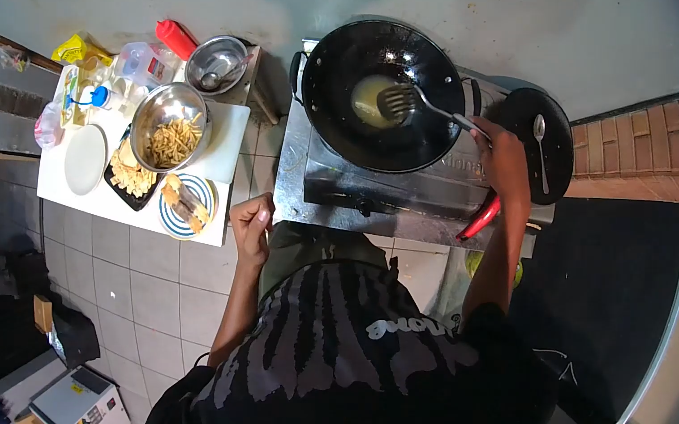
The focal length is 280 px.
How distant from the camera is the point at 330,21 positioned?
0.54m

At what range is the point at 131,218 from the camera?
2.175 feet

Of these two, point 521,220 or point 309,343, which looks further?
point 521,220

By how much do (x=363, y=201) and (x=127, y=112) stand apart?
810 millimetres

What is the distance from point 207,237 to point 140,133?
337mm

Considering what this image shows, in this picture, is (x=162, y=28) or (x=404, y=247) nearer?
(x=162, y=28)

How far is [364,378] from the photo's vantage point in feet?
0.69

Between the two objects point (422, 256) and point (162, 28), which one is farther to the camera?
point (422, 256)

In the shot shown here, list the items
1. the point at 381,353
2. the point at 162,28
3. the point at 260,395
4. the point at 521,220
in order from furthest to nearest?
the point at 162,28, the point at 521,220, the point at 381,353, the point at 260,395

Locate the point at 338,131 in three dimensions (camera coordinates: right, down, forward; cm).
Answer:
(-0.1, -14.8, 49.4)

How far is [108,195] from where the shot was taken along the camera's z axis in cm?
65.4

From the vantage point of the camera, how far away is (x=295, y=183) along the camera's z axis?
2.274 feet

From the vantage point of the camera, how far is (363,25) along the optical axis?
459mm

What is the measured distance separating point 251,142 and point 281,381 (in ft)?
4.57

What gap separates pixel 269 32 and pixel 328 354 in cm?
74.7

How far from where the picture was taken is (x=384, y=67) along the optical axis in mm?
521

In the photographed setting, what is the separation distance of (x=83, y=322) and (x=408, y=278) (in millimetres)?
2570

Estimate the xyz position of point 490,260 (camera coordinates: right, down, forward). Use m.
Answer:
(0.232, 0.075, 0.374)

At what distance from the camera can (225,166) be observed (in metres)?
0.62

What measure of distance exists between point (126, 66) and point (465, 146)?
1.09 meters

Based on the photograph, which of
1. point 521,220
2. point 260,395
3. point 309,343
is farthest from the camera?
point 521,220

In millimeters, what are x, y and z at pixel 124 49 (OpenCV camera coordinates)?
(-577, -446, 477)

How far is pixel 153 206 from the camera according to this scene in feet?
2.20
